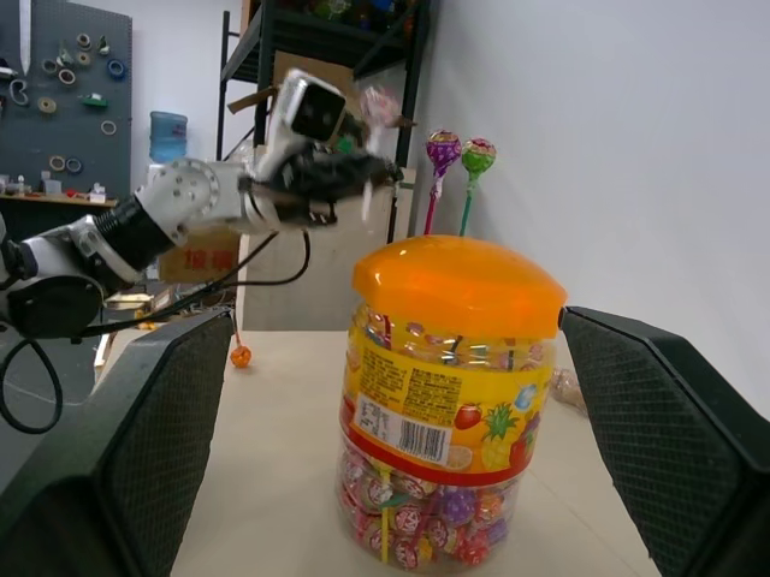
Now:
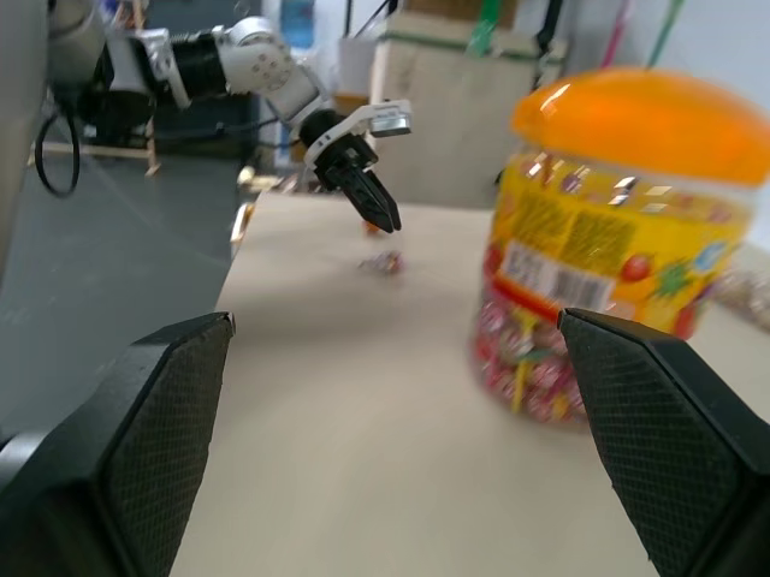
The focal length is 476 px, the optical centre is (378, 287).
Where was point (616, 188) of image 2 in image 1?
[444, 344]
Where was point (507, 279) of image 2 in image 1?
[360, 429]
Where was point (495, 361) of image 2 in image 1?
[360, 509]
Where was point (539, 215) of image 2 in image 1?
[380, 372]
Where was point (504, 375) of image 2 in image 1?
[371, 523]
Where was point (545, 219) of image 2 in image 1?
[385, 376]
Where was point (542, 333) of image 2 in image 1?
[398, 480]
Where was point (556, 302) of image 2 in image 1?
[405, 451]
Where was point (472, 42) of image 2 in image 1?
hidden
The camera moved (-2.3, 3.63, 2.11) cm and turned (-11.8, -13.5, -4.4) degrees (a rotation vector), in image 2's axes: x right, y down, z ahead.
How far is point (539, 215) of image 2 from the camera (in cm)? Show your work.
In image 1: (380, 372)
Lens distortion: small
With the camera's turn undone = (380, 372) rotated by (11.8, 13.5, 4.4) degrees = (491, 278)
Parallax in y = 278 - 215 = 63 px
Pixels from centre = 278 - 287 = -9 px
Depth = (focal length * move down - pixels from centre * move ahead) / parallax = (476 * 3.63 - (-9) * 2.11) / 63 = (1727.88 - (-18.99)) / 63 = 1746.87 / 63 = 27.7 cm
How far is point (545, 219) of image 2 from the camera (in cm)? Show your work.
In image 1: (385, 376)
Lens distortion: small
With the camera's turn undone = (385, 376) rotated by (11.8, 13.5, 4.4) degrees = (496, 282)
Parallax in y = 282 - 219 = 63 px
Pixels from centre = 282 - 287 = -5 px
Depth = (focal length * move down - pixels from centre * move ahead) / parallax = (476 * 3.63 - (-5) * 2.11) / 63 = (1727.88 - (-10.55)) / 63 = 1738.43 / 63 = 27.6 cm
